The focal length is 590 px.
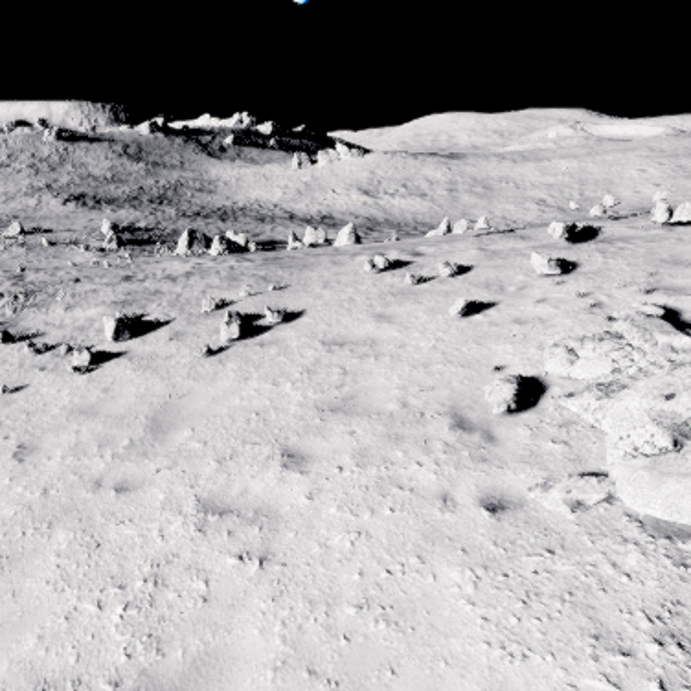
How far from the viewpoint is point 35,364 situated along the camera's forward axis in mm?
11433

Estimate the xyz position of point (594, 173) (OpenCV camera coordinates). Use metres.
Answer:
(27.42, -18.68, 70.68)

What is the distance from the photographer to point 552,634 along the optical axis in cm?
408

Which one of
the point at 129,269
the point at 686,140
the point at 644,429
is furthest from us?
the point at 686,140

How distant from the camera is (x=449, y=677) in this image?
3907mm

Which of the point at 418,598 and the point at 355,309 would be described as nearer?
the point at 418,598

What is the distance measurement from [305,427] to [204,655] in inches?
129

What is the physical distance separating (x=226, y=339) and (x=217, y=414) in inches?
107

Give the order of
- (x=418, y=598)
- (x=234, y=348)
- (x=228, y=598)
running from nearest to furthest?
(x=418, y=598) < (x=228, y=598) < (x=234, y=348)

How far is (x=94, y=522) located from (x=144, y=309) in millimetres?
8542

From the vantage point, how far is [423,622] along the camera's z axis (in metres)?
4.34

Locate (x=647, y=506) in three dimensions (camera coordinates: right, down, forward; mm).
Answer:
(2358, 1285, 4712)

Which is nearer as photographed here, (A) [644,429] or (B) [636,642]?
(B) [636,642]

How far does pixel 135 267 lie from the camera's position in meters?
24.4

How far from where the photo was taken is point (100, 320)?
1361 centimetres

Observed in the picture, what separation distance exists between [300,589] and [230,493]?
167cm

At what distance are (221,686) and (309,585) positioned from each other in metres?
1.09

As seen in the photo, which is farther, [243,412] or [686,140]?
[686,140]

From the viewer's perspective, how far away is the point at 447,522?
5.23 meters

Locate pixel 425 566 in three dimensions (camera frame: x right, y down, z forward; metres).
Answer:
(0.66, 1.87, 4.83)

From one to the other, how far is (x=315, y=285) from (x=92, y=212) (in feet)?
186

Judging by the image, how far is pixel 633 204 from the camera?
193 ft

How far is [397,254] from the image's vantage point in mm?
14607
